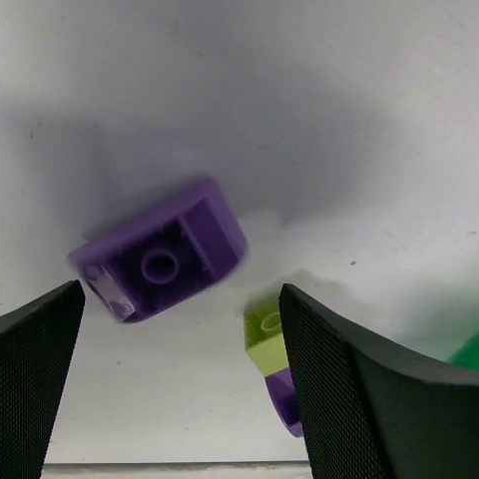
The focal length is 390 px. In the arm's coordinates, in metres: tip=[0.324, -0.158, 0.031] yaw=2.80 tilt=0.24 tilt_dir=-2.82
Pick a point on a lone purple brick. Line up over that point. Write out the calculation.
Lone purple brick: at (162, 260)
Spot straight below the gripper: (171, 245)
Gap right in the picture ≈ -0.006 m
Gap up in the picture ≈ 0.017 m (measured in the arm's xy plane; from this camera angle, the point appears below the landing spot)
Picture right, in the arm's axes = (cos(yaw), sin(yaw)) = (cos(2.80), sin(2.80)) = (-0.942, 0.335)
Picture up, in the arm's axes = (-sin(yaw), cos(yaw)) = (-0.335, -0.942)
Move = gap right * picture right + gap up * picture up = -0.006 * (-0.942, 0.335) + 0.017 * (-0.335, -0.942) = (0.000, -0.018) m
Goal = tip + move = (0.324, -0.158) + (0.000, -0.018) = (0.324, -0.176) m
Distance to move = sqrt(0.000^2 + (-0.018)^2) = 0.018 m
Lined up before moving (within 0.02 m)? 0.018 < 0.02, so yes
